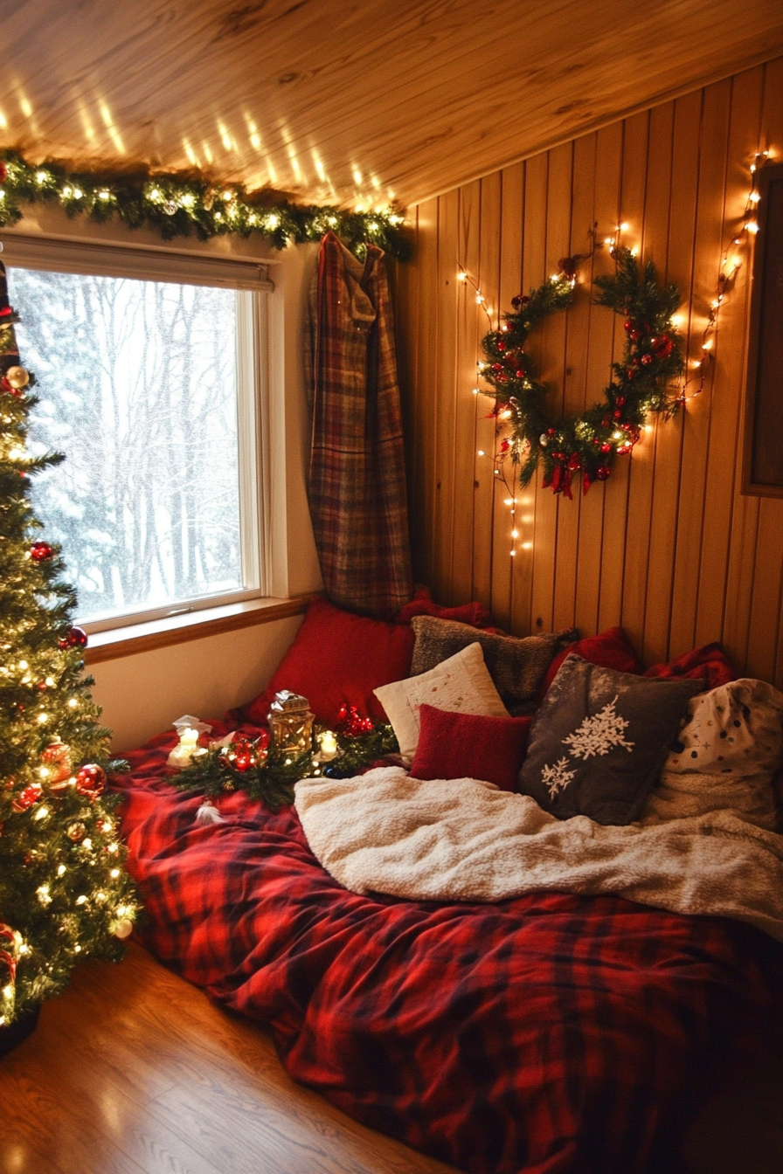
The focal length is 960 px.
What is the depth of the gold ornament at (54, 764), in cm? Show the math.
Edge pixels: (55, 738), (64, 788)
True span ≈ 12.1 cm
Apparent span = √((64 - 55)² + (788 - 738)²) = 51 px
Depth = focal length · true span / apparent span = 960 · 12.1 / 51 = 227.8 cm
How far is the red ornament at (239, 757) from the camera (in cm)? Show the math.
Edge pixels: (242, 738), (242, 772)
True span ≈ 10.7 cm
Apparent span = 772 - 738 = 34 px
Depth = focal length · true span / apparent span = 960 · 10.7 / 34 = 302.1 cm
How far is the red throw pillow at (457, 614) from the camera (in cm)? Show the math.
Edge pixels: (396, 622), (498, 630)
True span ≈ 37.3 cm
Apparent span = √((498 - 396)² + (630 - 622)²) = 102 px
Depth = focal length · true span / apparent span = 960 · 37.3 / 102 = 351.1 cm
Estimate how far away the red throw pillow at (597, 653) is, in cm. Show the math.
Edge pixels: (540, 690), (641, 666)
True span ≈ 33.6 cm
Apparent span = √((641 - 540)² + (690 - 666)²) = 104 px
Depth = focal length · true span / apparent span = 960 · 33.6 / 104 = 310.2 cm
